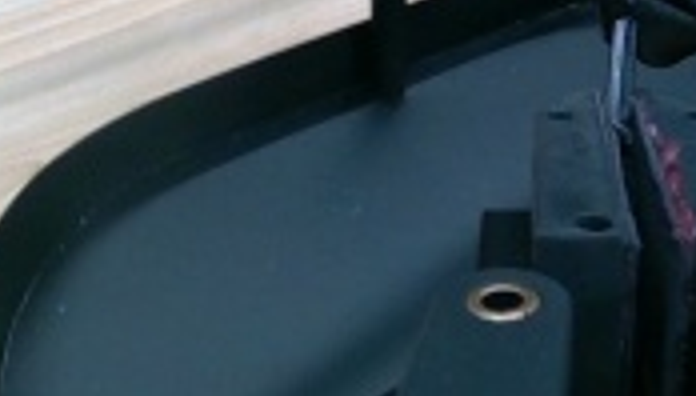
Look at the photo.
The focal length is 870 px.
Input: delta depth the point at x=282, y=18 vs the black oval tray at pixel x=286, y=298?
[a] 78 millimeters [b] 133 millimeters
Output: a
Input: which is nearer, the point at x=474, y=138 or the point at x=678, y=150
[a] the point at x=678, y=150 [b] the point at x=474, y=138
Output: a
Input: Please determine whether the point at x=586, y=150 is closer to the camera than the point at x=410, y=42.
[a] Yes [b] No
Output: a
